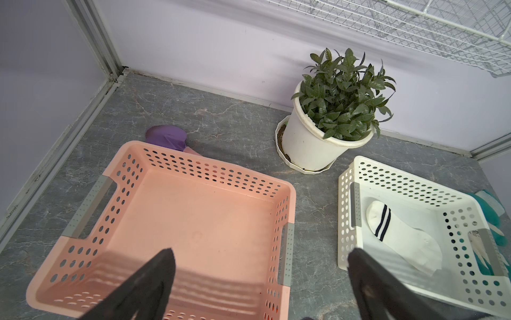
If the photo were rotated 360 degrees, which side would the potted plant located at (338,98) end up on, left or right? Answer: right
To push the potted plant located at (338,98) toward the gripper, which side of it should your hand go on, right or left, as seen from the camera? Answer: right
